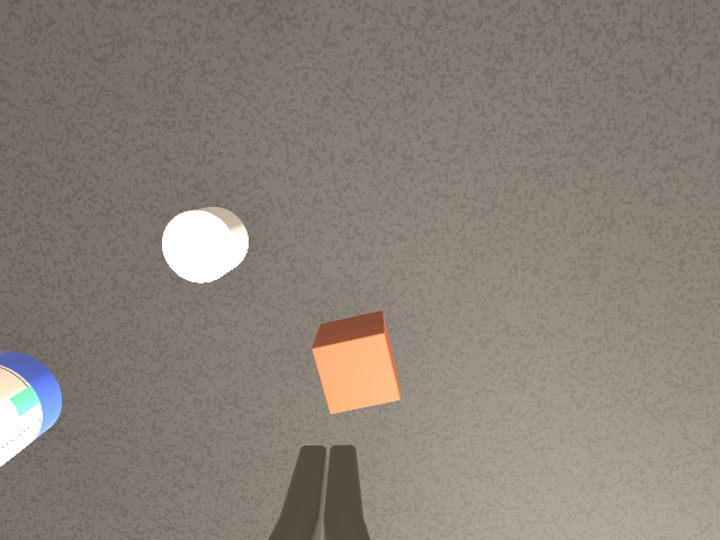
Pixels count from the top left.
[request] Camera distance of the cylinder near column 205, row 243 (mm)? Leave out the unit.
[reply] 198
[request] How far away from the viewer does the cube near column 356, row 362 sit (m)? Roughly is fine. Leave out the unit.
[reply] 0.20
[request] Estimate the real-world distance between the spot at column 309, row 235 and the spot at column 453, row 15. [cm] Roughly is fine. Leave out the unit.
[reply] 12
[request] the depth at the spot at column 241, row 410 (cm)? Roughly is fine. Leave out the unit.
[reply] 24
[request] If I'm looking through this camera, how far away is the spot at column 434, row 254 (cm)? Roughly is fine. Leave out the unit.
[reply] 22
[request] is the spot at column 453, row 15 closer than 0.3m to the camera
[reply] Yep.
